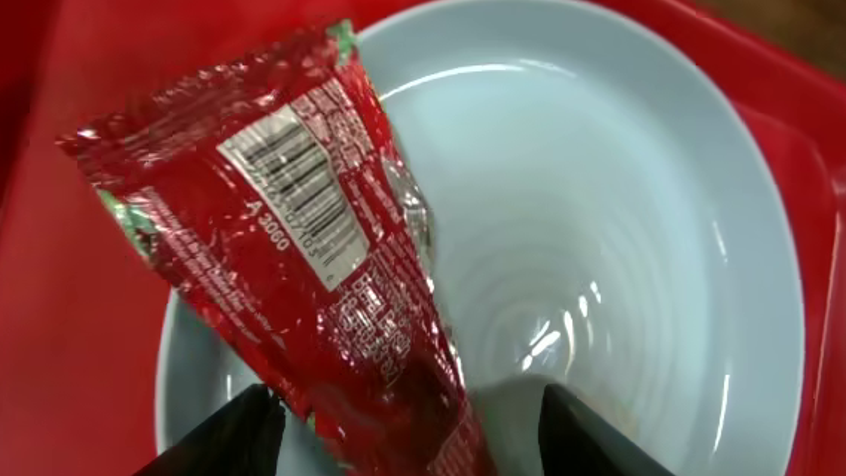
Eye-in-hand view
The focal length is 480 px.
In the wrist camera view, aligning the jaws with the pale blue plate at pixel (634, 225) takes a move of 7.2cm right and 0.8cm up.
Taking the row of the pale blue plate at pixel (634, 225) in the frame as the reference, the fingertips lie below it.
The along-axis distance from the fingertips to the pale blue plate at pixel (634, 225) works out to 7.0cm.
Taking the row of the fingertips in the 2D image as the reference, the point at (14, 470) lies below it.
